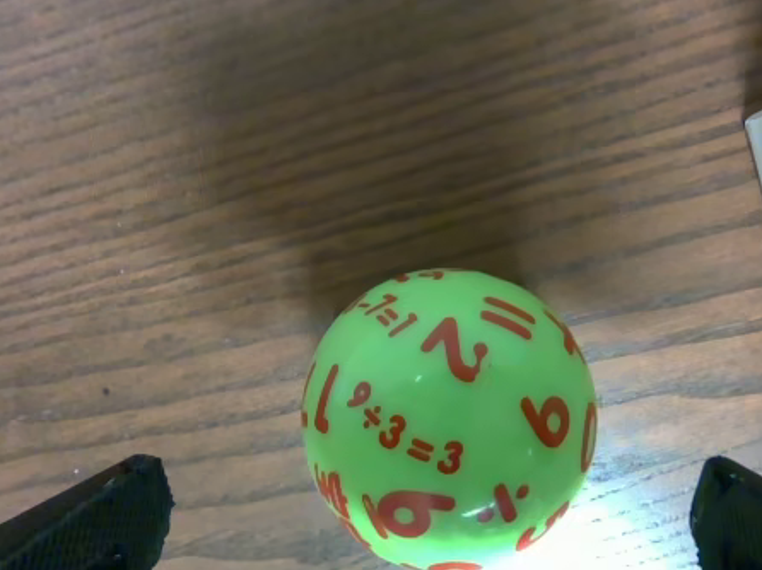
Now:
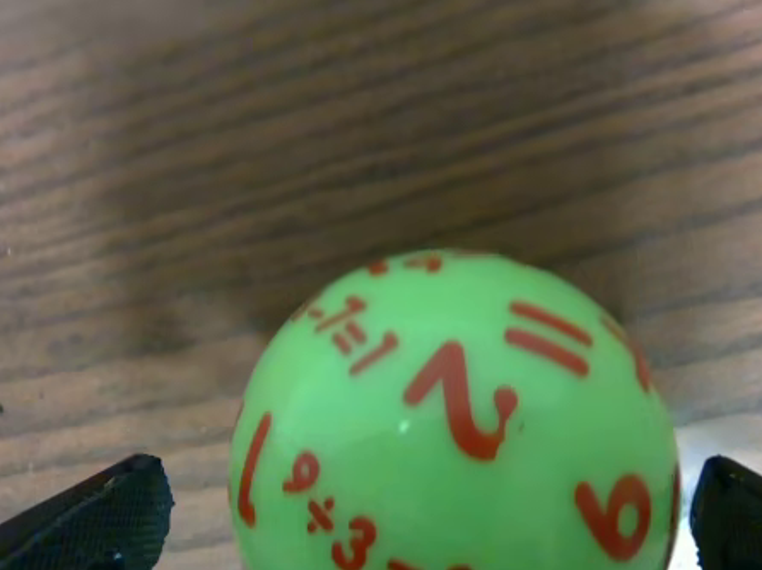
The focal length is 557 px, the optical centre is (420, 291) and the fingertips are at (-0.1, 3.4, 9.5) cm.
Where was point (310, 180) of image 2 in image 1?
[346, 221]
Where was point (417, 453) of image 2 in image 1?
[429, 378]
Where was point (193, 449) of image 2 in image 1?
[253, 421]
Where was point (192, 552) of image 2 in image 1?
[249, 504]
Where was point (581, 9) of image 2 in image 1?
[540, 104]
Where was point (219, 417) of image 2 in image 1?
[273, 397]
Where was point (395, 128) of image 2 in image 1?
[409, 185]
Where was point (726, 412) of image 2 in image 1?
[653, 393]
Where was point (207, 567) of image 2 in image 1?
[259, 517]
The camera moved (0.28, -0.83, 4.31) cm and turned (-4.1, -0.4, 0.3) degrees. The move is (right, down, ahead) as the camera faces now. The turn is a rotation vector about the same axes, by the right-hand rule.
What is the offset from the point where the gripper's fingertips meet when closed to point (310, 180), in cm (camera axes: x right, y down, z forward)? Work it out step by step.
Match in image 1: (346, 221)
Lens distortion: small
With the camera's turn undone = (346, 221) rotated by (4.1, 0.4, -0.3) degrees = (349, 181)
Shift in x = 349 - 310 = 39 px
Pixels from centre = 349 - 420 = -71 px
Depth = (focal length · move right - pixels from centre · move ahead) / shift = (557 · 0.28 - (-71) · 4.31) / 39 = (155.96 - (-306.01)) / 39 = 461.97 / 39 = 11.8 cm
Right of the camera = (x - centre x) · depth / focal length = (310 - 420) · 11.8 / 557 = -2.3 cm
Down from the camera = (y - centre y) · depth / focal length = (180 - 291) · 11.8 / 557 = -2.4 cm
From the fingertips = (right, down, depth) - fingertips = (-2.3, -2.4, 11.8) - (-0.1, 3.4, 9.5) = (-2.2, -5.8, 2.3) cm
Between the fingers? no
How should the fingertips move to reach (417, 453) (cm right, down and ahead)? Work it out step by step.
Match in image 1: (429, 378)
Lens distortion: small
With the camera's turn undone = (429, 378) rotated by (4.1, 0.4, -0.3) degrees = (433, 338)
Shift in y = 338 - 453 = -115 px
Pixels from centre = 338 - 291 = 47 px
Depth = (focal length · move down - pixels from centre · move ahead) / shift = (557 · (-0.83) - 47 · 4.31) / (-115) = (-462.31 - 202.57) / (-115) = -664.88 / (-115) = 5.8 cm
Right of the camera = (x - centre x) · depth / focal length = (417 - 420) · 5.8 / 557 = 0.0 cm
Down from the camera = (y - centre y) · depth / focal length = (453 - 291) · 5.8 / 557 = 1.7 cm
From the fingertips = (right, down, depth) - fingertips = (0.0, 1.7, 5.8) - (-0.1, 3.4, 9.5) = (0.1, -1.7, -3.7) cm
Between the fingers? no
